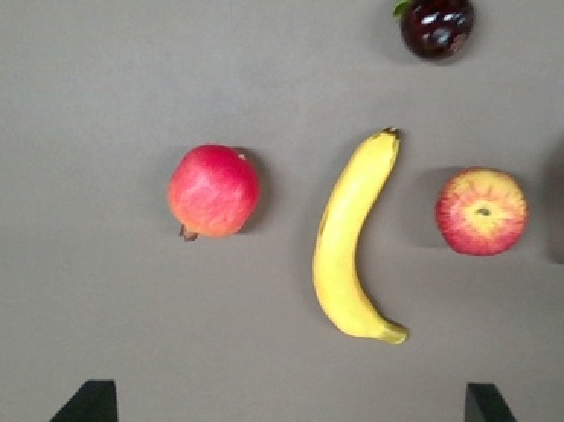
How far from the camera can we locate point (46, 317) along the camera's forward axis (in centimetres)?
60.8

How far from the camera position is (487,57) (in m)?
0.493

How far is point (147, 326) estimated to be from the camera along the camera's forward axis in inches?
23.20

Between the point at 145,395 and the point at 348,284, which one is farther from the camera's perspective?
the point at 145,395

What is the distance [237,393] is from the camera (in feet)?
1.907

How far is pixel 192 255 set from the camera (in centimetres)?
57.0

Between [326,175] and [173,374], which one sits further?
[173,374]

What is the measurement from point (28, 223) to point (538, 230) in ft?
1.583

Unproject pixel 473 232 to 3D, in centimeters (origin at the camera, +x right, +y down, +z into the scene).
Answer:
(15.0, 1.7, 45.5)

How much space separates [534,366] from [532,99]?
0.239 metres

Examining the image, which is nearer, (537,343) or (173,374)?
(537,343)

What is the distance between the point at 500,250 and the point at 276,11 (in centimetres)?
28.2

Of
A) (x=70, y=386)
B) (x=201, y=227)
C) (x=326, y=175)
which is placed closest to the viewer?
(x=201, y=227)

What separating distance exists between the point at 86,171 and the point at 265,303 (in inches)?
8.39

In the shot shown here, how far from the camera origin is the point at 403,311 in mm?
539

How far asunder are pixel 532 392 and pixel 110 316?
1.332 ft

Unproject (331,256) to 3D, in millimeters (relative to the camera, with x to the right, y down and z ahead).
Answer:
(43, 39, 504)

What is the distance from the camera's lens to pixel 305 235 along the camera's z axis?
547 millimetres

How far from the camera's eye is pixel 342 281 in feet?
1.670

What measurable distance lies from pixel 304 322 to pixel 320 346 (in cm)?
2.8

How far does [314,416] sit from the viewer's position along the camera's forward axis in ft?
1.868

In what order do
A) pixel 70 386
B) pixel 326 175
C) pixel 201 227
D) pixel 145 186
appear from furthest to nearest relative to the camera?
pixel 70 386 > pixel 145 186 > pixel 326 175 > pixel 201 227

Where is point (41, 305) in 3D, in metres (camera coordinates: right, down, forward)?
(-0.237, 0.093, 0.608)
